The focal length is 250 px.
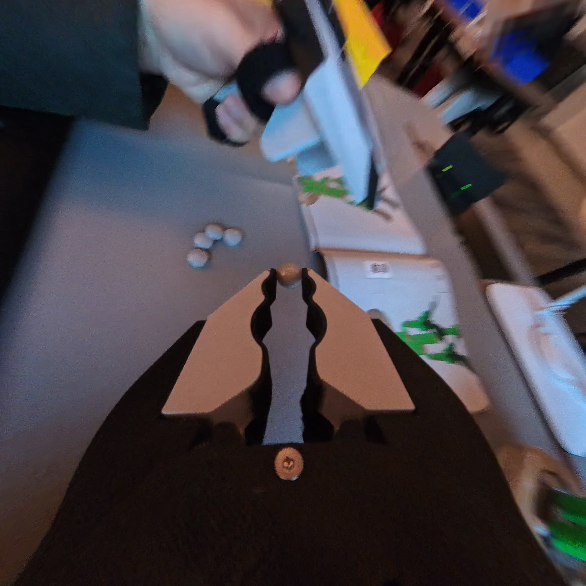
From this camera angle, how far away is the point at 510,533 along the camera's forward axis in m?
0.044

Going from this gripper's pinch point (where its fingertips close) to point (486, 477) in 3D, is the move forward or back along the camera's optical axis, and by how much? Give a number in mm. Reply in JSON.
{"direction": "back", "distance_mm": 102}

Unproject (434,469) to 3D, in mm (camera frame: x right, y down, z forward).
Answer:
(30, 38, 53)

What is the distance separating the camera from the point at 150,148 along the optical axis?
23.6cm

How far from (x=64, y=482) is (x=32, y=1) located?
24.7 centimetres

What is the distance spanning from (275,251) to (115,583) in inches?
8.76

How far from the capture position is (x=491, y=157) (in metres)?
3.122

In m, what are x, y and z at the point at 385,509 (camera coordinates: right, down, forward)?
(0.017, 0.039, 0.044)

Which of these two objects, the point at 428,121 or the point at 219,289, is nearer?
the point at 219,289

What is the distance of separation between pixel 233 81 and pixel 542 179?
541.3 centimetres

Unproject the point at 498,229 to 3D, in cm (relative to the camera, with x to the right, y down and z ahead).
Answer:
(40.3, -12.5, 48.2)

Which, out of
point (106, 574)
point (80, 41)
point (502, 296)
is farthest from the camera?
point (502, 296)

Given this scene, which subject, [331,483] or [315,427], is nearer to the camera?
[331,483]

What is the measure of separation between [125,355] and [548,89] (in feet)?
10.554

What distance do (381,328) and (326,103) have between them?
11.3 centimetres

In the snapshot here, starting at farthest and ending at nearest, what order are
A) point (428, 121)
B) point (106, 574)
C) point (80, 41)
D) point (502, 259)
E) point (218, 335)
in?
1. point (428, 121)
2. point (502, 259)
3. point (80, 41)
4. point (218, 335)
5. point (106, 574)

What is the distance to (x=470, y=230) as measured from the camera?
0.430 meters

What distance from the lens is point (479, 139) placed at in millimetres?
3254

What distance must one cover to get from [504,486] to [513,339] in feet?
1.269

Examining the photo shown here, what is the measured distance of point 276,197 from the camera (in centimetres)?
27.5

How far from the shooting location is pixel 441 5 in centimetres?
180.6

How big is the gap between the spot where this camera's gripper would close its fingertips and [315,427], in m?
0.121

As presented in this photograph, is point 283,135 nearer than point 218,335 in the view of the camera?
No

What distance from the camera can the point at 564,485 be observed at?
0.628ft

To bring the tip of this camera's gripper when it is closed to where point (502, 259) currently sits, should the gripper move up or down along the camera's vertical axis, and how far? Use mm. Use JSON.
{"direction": "up", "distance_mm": 46}

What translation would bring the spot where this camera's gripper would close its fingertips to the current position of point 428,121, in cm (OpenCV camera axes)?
(32.3, -39.2, 42.9)

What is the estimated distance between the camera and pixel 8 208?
153mm
